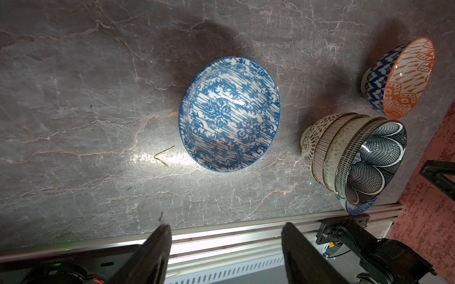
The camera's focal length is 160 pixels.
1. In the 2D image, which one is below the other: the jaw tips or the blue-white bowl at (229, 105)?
The jaw tips appear below the blue-white bowl at (229, 105) in the 2D image.
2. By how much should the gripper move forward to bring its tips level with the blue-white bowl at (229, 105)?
The blue-white bowl at (229, 105): 15.0 cm.
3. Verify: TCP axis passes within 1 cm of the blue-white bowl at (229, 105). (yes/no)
No.
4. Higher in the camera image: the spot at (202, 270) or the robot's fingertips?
The robot's fingertips are higher in the camera image.
